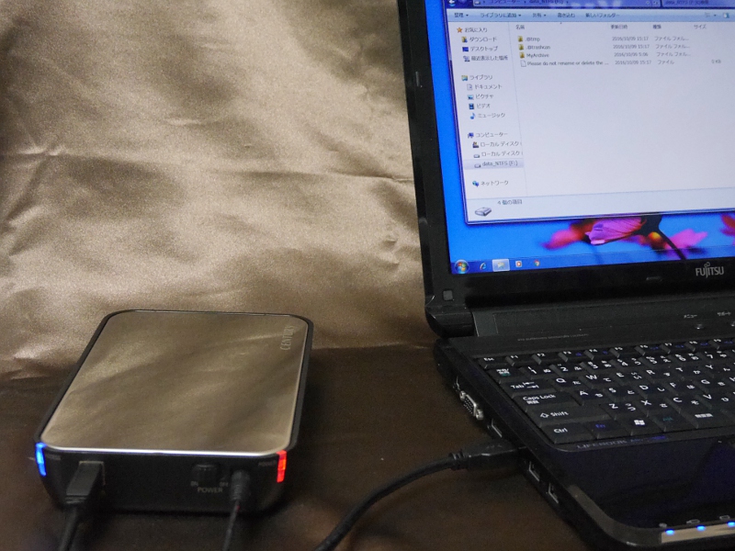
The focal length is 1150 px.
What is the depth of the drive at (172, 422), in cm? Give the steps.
Endpoints: (34, 439), (298, 438)
Physical size ≈ 14.8 cm
Size in pixels = √((298 − 34)² + (439 − 438)²) = 264 px
Distance from the camera = focal length × physical size / size in pixels = 1150 × 14.8 / 264 = 64.5 cm
